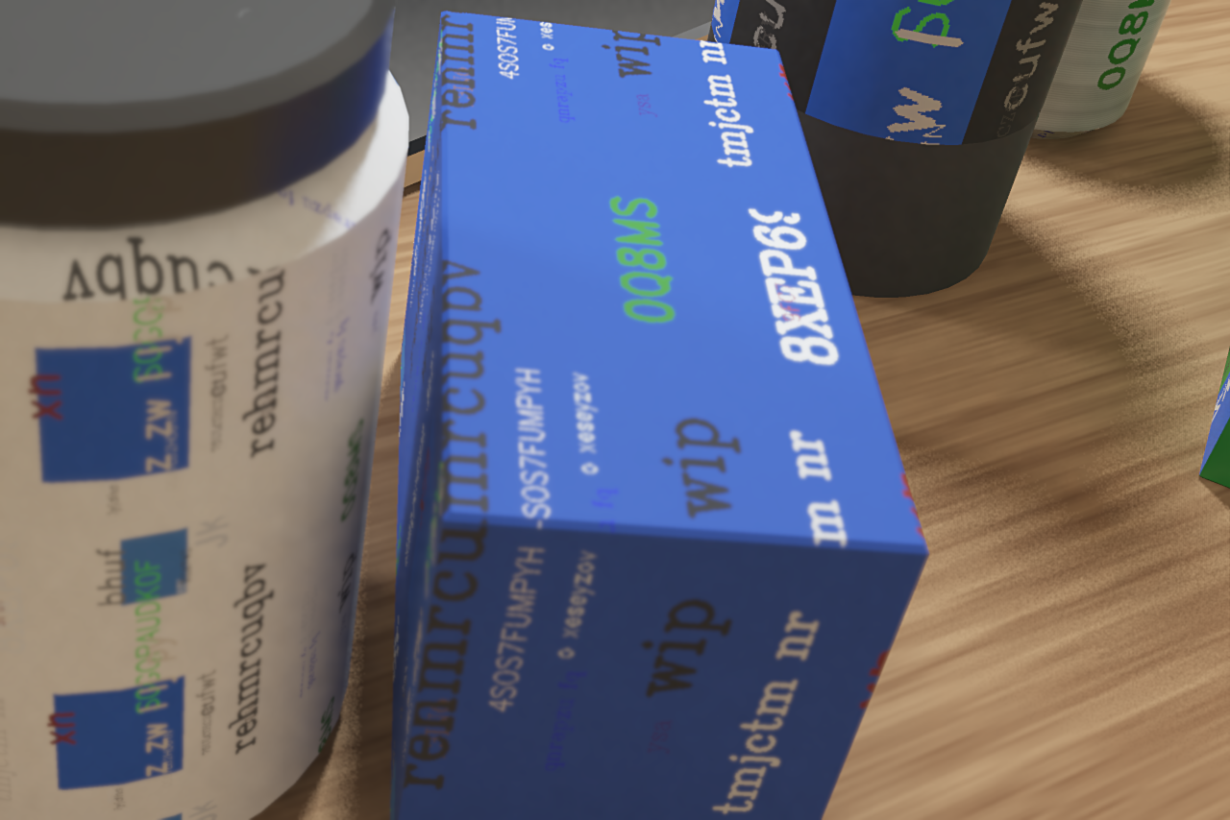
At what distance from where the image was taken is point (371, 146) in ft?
0.657

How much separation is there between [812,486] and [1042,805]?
0.096m

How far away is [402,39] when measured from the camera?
1.355 feet

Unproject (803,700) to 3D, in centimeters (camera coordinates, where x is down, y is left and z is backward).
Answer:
(3.8, -2.5, -22.9)

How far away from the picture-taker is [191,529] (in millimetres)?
202

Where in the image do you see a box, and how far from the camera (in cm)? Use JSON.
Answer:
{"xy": [632, 445], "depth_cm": 21.8}

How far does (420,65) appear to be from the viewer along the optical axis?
15.95 inches

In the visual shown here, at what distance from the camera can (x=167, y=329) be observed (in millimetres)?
181

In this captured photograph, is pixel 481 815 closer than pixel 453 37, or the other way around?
pixel 481 815

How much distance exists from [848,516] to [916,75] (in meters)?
0.161

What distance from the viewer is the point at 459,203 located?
252 millimetres

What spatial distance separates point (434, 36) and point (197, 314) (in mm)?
248

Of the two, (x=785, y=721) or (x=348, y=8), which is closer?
(x=348, y=8)

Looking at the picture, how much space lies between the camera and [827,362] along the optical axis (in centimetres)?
23.8

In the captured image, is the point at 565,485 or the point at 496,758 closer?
the point at 565,485

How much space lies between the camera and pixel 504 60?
0.286m

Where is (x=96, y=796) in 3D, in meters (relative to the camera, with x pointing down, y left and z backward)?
(0.050, 0.068, -0.227)

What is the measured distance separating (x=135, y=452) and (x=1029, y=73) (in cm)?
23.1
